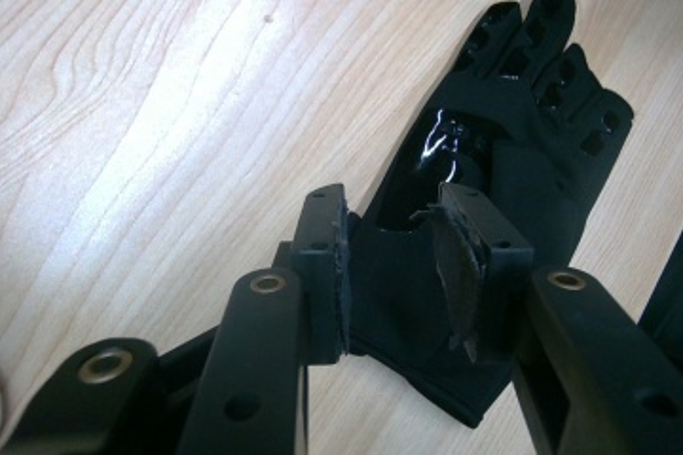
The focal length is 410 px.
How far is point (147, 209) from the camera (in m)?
0.169
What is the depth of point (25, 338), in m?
0.153
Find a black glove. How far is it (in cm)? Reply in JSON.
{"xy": [518, 131], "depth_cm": 19.5}
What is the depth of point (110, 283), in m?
0.162
